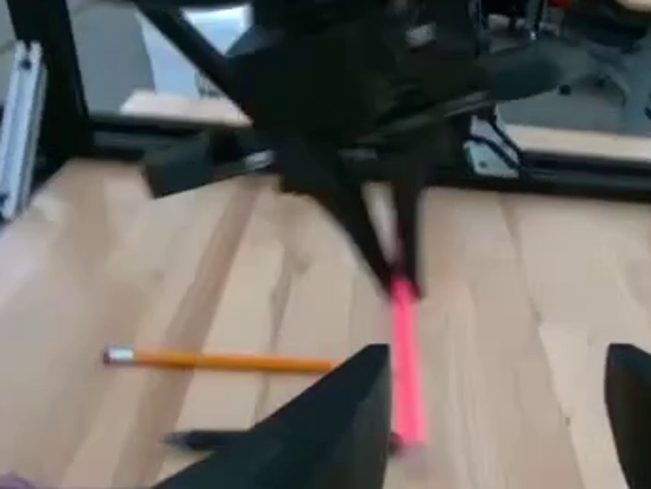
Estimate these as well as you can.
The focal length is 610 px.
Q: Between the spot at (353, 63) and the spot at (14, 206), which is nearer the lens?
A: spot at (353, 63)
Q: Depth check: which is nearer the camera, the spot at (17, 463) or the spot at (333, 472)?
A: spot at (333, 472)
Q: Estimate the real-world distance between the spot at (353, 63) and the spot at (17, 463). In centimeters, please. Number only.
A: 28.0
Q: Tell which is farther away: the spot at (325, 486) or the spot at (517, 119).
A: spot at (517, 119)
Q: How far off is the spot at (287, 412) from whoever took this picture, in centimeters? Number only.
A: 7.9
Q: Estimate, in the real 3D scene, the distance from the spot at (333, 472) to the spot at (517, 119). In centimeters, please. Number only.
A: 312.1
